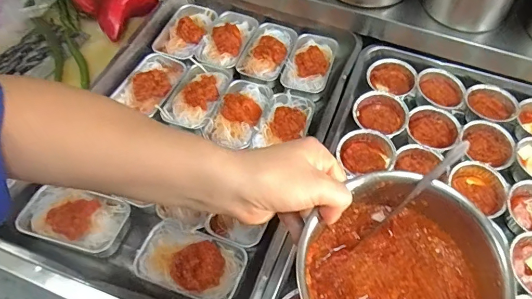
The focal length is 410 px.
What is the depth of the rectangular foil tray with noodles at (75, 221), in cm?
49.8
